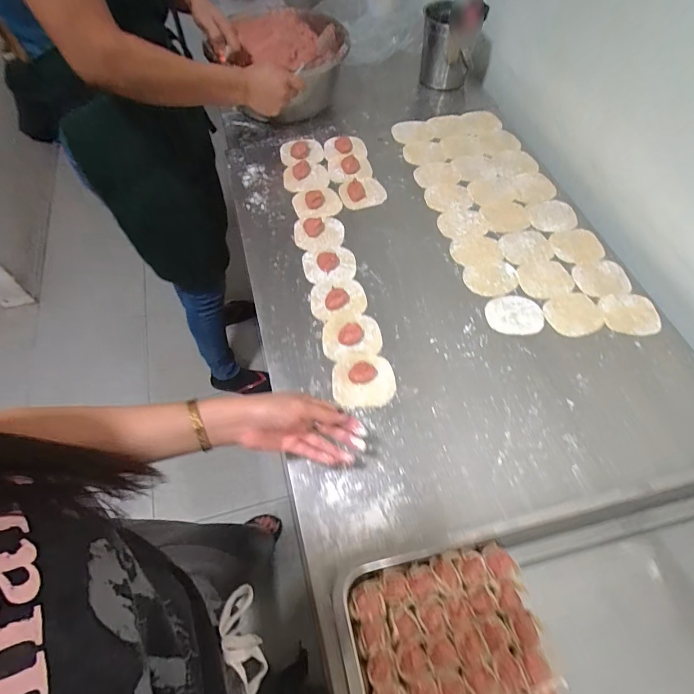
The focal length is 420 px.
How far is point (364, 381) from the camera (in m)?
0.569
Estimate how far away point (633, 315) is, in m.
0.645
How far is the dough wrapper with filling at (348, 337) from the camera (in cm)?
61.3
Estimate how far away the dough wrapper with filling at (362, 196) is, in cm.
78.5
